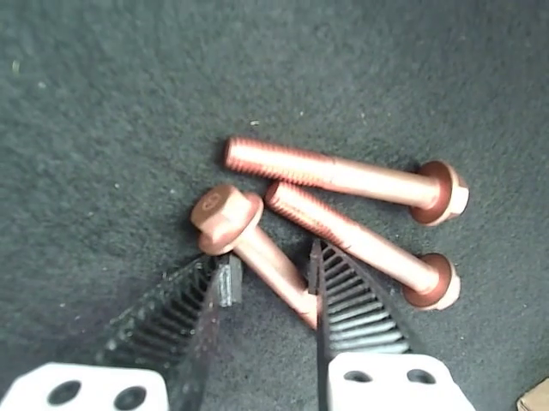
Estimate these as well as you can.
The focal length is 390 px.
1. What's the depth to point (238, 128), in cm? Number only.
12.0
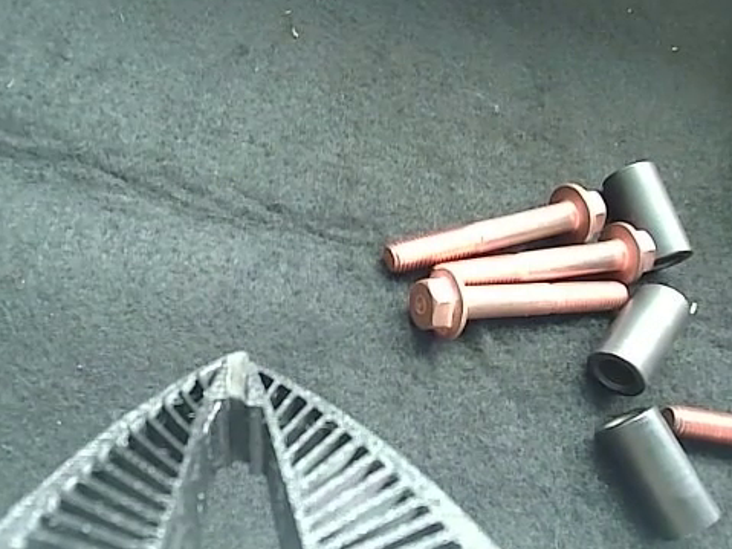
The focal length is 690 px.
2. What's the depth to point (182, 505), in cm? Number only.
9.6
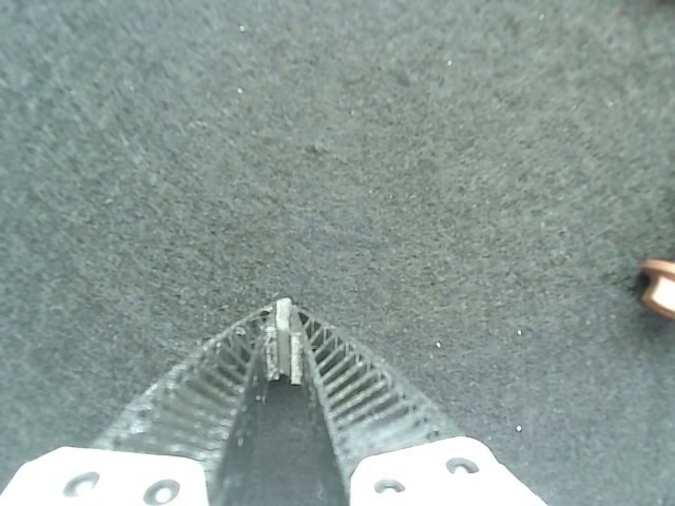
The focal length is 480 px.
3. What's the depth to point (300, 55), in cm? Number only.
13.5
